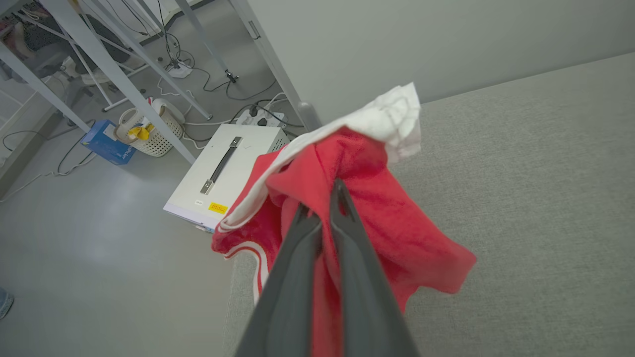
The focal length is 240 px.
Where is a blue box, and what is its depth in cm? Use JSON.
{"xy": [107, 144], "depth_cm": 100.6}
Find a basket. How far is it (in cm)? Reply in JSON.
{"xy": [148, 134], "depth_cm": 91.8}
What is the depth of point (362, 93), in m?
0.533
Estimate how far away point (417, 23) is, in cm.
40.3
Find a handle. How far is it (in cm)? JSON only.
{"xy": [224, 162], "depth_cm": 64.3}
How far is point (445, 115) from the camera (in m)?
0.285
